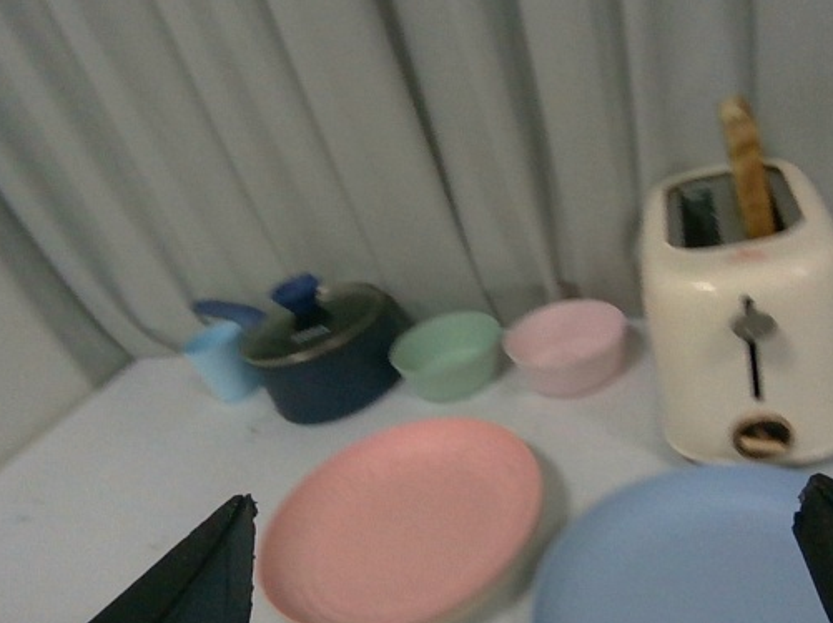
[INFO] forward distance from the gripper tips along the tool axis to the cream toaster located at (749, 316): 11 in.
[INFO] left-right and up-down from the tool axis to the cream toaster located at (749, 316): 7 in to the right and 4 in down.
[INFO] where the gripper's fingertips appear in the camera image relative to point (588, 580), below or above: Above.
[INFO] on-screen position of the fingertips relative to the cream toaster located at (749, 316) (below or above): Below.
